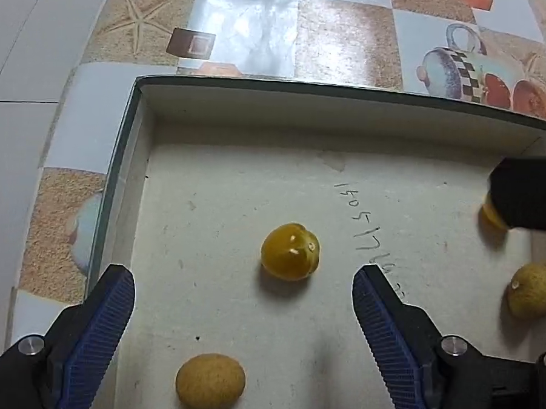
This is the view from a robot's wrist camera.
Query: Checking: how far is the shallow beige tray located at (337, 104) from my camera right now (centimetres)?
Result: 15.8 cm.
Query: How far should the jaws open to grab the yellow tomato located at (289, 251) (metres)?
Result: 0.023 m.
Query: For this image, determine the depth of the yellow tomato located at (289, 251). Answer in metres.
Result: 0.138 m.
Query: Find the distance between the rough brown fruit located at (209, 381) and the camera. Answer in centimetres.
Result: 12.1 cm.
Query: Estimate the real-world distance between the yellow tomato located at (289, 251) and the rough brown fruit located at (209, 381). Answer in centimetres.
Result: 5.8 cm.
